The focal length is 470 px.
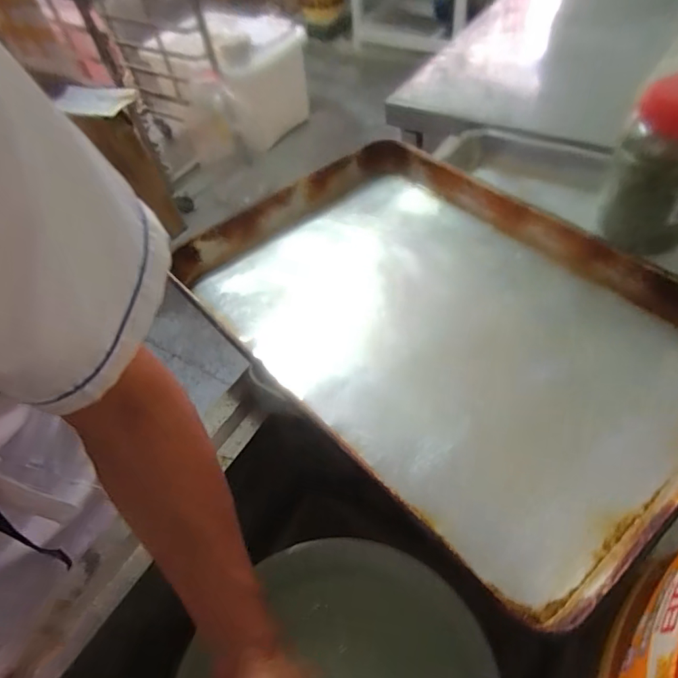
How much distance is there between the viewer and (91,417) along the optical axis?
0.338 metres

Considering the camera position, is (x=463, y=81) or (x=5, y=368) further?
(x=463, y=81)

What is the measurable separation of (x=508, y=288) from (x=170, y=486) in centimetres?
45.5

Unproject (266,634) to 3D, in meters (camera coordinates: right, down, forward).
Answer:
(-0.062, 0.253, 0.377)

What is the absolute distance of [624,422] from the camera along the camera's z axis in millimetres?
450

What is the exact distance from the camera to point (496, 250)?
2.118 ft

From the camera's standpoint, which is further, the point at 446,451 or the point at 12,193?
the point at 446,451

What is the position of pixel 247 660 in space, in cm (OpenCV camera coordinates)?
(-7.7, 27.1, 36.9)

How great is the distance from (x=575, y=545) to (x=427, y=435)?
0.165 m

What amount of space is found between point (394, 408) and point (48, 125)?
35.3cm

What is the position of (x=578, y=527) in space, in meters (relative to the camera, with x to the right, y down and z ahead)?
(0.211, 0.166, 0.385)

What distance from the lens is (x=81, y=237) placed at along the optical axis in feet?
0.923

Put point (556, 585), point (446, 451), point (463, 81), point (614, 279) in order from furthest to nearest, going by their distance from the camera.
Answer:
point (463, 81), point (614, 279), point (446, 451), point (556, 585)

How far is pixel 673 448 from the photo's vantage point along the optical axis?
0.428 meters

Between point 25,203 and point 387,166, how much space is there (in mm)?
611

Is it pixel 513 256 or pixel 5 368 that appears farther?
pixel 513 256

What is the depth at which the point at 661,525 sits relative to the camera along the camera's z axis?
13.62 inches

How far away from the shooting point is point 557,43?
1.259 metres

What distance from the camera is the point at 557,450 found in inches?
17.26

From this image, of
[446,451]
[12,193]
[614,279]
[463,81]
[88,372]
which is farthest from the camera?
[463,81]

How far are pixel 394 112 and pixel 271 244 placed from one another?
1.828 ft

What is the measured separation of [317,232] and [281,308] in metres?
0.155

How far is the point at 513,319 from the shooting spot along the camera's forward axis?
55.7cm
